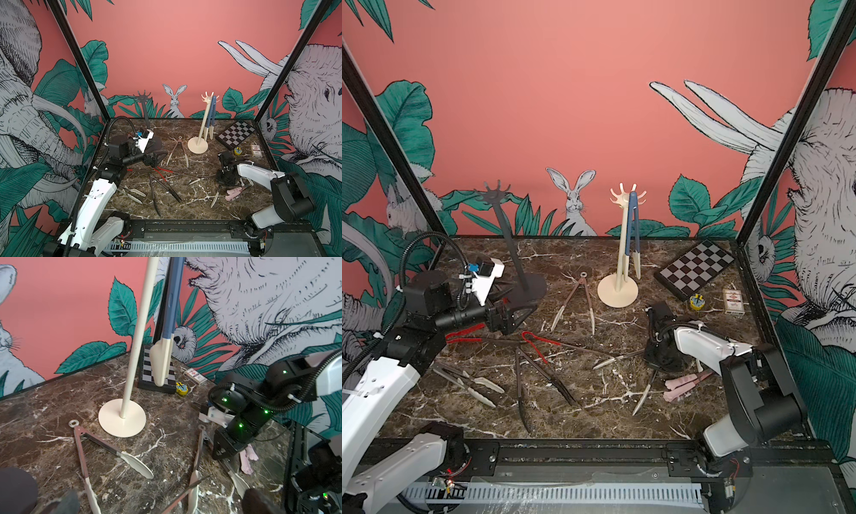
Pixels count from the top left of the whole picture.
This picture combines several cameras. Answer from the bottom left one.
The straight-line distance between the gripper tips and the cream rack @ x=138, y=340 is thirty-one centimetres.
